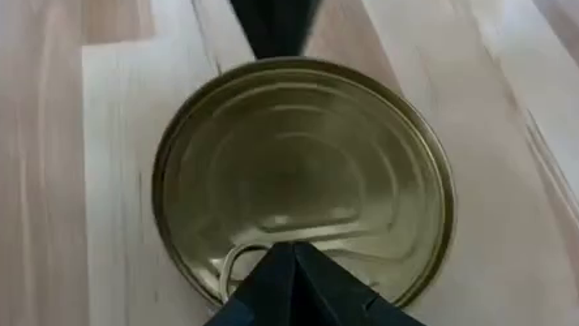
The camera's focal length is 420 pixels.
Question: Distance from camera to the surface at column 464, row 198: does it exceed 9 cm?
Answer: Yes

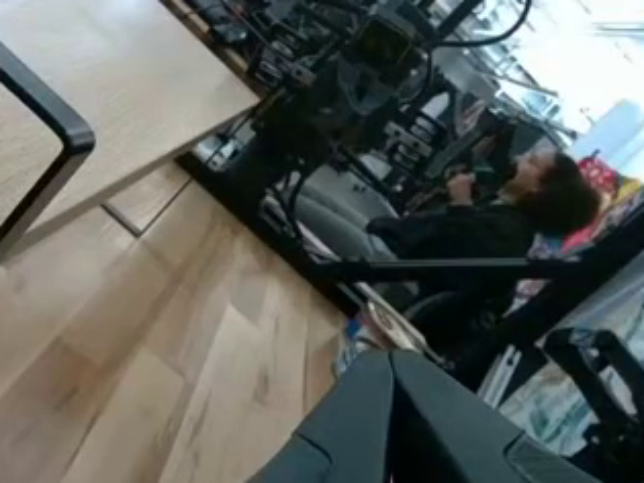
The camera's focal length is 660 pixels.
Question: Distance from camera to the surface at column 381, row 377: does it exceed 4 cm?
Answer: Yes

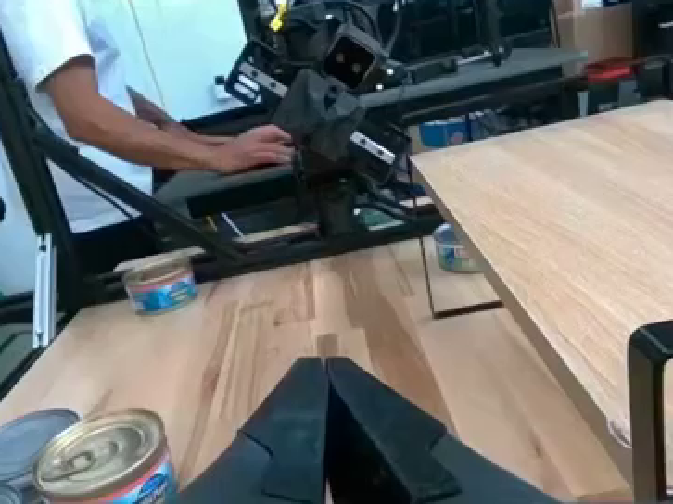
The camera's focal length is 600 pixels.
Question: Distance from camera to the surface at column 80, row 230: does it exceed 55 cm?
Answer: Yes

